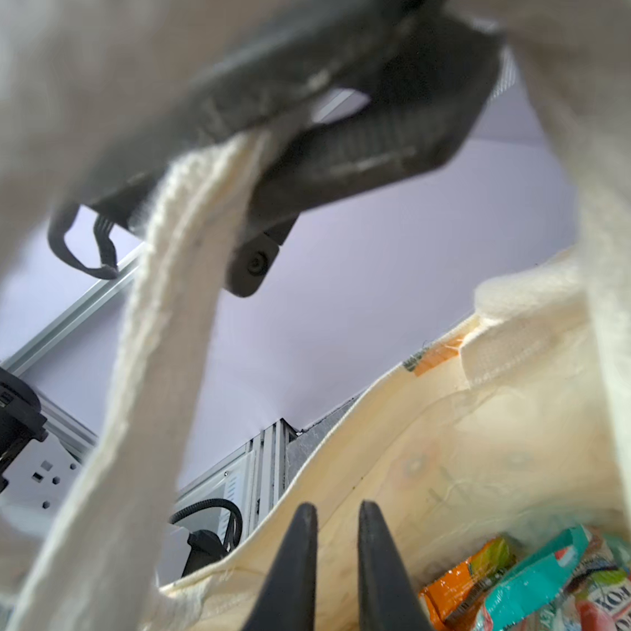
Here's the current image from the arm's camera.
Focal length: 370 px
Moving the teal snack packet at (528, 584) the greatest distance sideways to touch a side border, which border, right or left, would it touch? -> left
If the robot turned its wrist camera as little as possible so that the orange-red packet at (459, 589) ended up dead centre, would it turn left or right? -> right
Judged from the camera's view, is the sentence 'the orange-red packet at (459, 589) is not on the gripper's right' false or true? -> false
